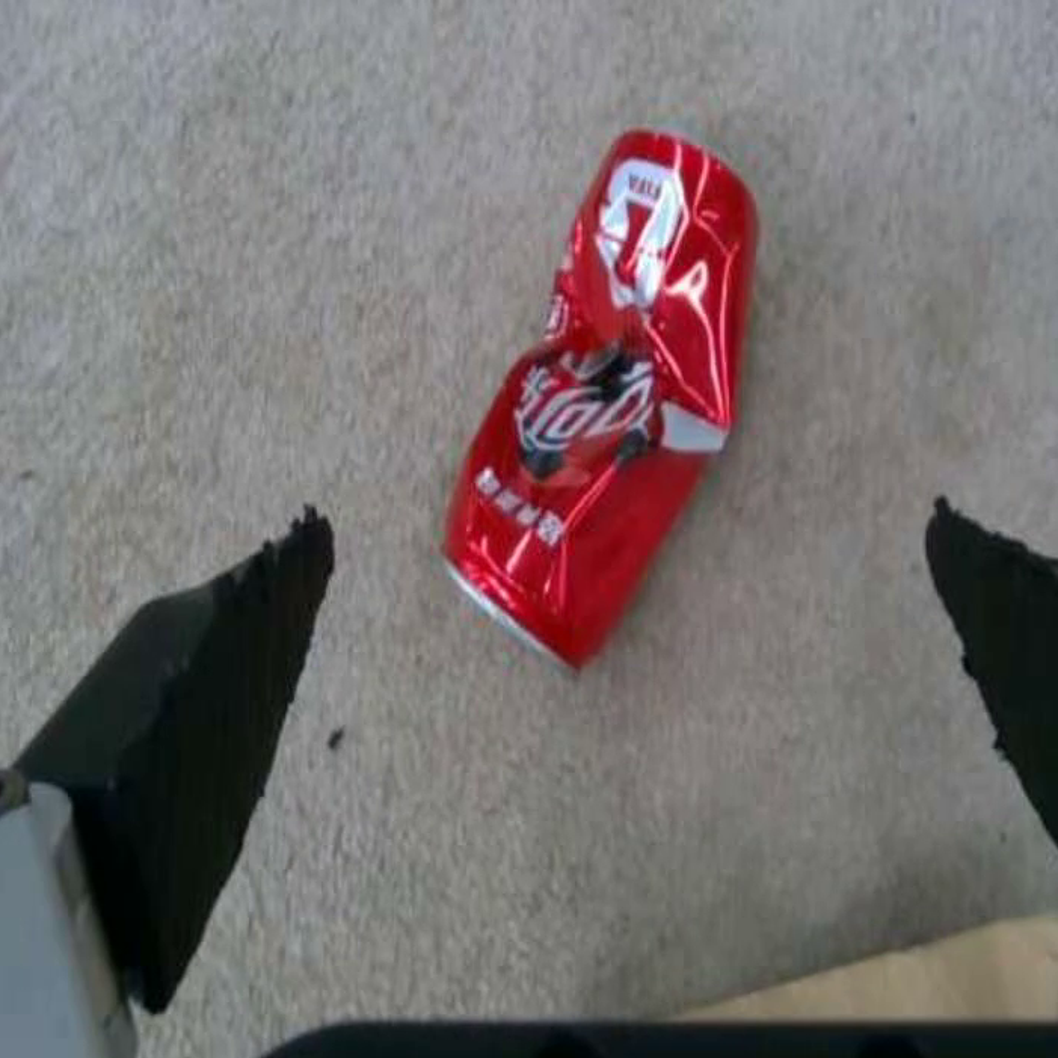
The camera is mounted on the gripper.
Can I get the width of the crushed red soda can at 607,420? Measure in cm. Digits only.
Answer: 6.2
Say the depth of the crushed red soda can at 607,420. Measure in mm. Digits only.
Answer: 211
